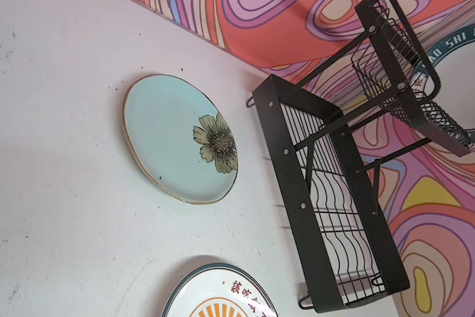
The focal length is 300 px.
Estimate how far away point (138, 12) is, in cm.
51.3
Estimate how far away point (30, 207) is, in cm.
29.6
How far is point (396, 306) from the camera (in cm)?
73.4
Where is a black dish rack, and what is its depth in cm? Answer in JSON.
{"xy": [344, 239], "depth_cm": 60.6}
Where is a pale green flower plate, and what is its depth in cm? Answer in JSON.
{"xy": [176, 129], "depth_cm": 45.6}
